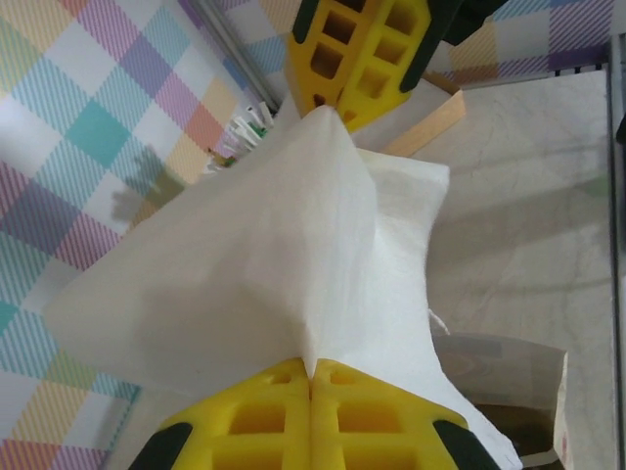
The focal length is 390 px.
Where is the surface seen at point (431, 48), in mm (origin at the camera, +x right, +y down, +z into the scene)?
(44, -67, 136)

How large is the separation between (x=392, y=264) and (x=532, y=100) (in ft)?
2.131

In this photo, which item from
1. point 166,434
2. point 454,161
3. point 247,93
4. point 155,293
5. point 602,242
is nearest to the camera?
point 166,434

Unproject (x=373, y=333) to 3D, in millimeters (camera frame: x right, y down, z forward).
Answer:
(24, 36, 141)

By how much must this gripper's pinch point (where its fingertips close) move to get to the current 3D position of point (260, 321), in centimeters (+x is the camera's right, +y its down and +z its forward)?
(-1.4, -1.2, 1.1)

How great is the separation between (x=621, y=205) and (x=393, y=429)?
598 millimetres

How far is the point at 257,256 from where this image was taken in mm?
109

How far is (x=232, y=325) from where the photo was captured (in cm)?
10.9

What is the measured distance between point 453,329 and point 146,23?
2.539ft

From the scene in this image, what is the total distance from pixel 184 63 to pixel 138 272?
2.683 feet

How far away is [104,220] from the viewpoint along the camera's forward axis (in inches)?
26.78

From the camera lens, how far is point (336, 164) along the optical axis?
129 mm

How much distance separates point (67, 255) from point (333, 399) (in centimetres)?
68.9

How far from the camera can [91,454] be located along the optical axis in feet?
2.203

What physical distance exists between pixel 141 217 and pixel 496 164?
64.7cm

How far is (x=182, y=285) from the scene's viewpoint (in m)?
0.116

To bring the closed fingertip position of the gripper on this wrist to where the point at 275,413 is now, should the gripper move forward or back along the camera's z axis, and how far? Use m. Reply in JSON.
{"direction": "back", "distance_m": 0.022}

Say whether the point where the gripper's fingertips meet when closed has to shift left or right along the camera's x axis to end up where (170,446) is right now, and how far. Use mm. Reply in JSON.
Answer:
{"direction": "left", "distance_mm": 21}

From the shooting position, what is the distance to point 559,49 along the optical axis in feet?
2.290

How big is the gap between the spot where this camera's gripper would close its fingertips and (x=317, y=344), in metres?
0.009

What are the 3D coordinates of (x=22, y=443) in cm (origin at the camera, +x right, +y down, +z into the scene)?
(-43.8, 31.7, 58.4)

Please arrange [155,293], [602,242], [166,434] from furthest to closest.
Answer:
[602,242], [155,293], [166,434]

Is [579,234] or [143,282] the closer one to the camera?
[143,282]

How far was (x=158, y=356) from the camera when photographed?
12.5 centimetres

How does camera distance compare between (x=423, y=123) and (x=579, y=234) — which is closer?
(x=579, y=234)

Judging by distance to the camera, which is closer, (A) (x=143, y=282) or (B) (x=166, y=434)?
(B) (x=166, y=434)

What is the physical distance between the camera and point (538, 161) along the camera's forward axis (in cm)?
59.4
